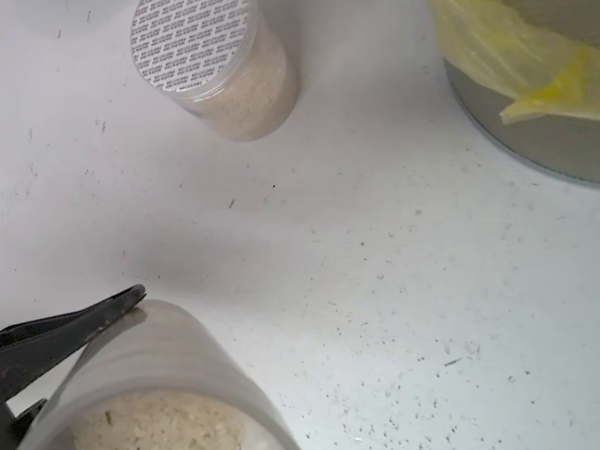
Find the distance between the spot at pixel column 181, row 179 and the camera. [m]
0.420 m

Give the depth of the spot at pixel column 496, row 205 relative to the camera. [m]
0.368 m

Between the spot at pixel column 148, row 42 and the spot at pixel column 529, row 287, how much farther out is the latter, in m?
0.054 m

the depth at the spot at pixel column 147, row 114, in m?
0.437 m

